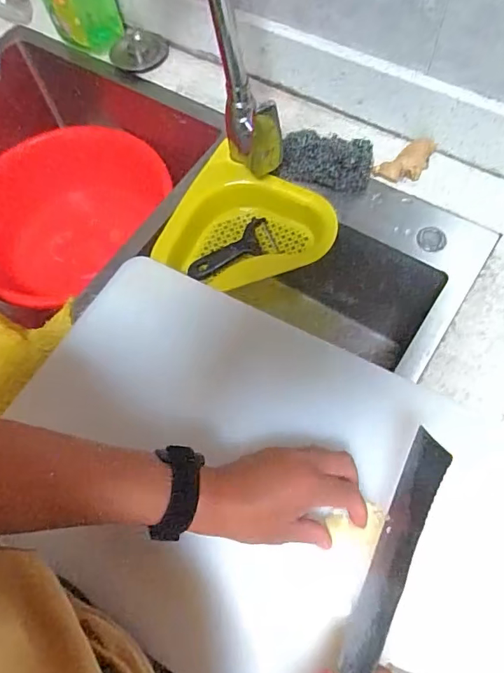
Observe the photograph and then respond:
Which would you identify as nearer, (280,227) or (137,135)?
(280,227)

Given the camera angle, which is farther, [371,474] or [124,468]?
[371,474]

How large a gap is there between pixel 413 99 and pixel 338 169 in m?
0.127

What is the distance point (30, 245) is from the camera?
0.865m

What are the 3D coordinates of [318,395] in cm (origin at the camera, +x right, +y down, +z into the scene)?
(6.7, 5.9, 47.8)

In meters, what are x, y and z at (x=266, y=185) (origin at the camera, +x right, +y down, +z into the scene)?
(0.019, -0.191, 0.607)

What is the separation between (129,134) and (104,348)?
45.8cm

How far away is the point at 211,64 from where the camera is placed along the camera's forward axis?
2.392ft

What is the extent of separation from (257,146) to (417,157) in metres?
0.199

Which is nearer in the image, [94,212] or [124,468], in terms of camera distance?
[124,468]

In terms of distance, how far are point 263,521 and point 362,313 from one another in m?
0.430

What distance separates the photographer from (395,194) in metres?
0.591

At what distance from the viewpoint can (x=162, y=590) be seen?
1.361 feet

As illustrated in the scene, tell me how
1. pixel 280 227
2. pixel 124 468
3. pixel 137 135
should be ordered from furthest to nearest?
1. pixel 137 135
2. pixel 280 227
3. pixel 124 468

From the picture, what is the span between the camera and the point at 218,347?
510 mm

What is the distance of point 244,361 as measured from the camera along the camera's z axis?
498 millimetres

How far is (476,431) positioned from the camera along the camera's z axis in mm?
466

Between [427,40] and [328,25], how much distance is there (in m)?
0.125

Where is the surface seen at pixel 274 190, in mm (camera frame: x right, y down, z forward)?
(29, -185, 606)

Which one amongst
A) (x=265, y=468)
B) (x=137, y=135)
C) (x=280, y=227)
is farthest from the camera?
(x=137, y=135)

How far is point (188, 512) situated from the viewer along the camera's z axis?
35.3 cm

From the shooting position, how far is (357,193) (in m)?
0.598

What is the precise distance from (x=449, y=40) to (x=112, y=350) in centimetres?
49.3
